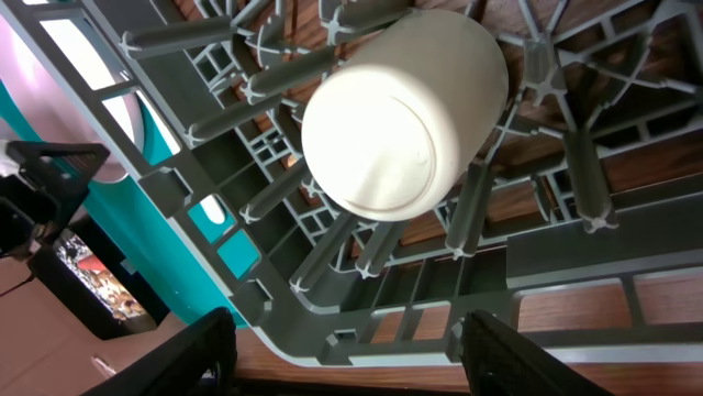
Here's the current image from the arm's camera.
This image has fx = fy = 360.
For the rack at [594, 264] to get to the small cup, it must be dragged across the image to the left.
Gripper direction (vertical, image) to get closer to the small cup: up.
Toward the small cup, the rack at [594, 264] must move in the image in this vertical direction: up.
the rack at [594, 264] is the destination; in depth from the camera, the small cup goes farther
